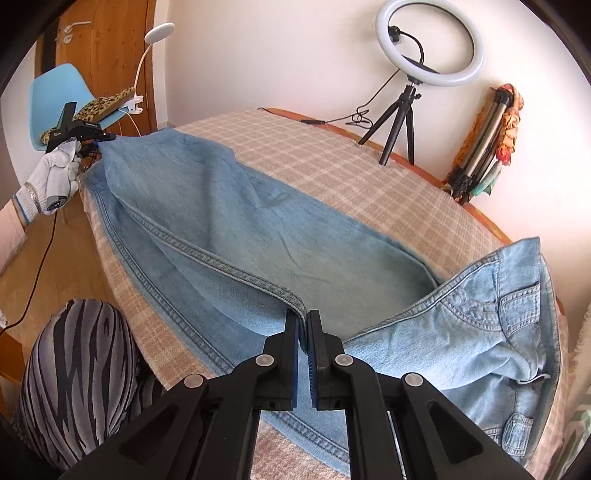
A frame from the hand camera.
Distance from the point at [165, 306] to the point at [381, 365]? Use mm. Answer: 195 millimetres
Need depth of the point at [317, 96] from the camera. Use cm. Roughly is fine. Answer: 58 centimetres
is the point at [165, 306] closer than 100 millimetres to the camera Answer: No
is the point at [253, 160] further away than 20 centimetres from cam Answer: Yes
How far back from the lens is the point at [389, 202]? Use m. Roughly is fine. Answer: 0.36 metres
